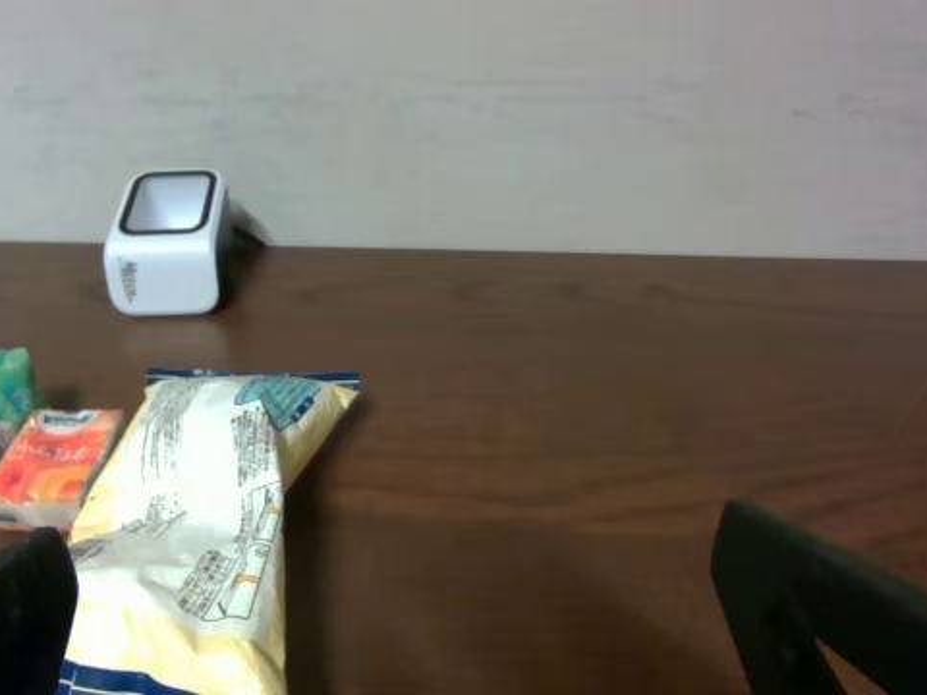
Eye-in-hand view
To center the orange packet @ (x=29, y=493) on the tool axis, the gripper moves 171 mm left and 120 mm down.
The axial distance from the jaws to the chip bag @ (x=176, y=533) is 133 mm.
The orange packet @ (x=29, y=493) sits 271 mm from the gripper's fingertips.
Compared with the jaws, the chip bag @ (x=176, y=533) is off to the left.
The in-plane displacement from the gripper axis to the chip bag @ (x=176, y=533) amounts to 86 mm left and 110 mm down.
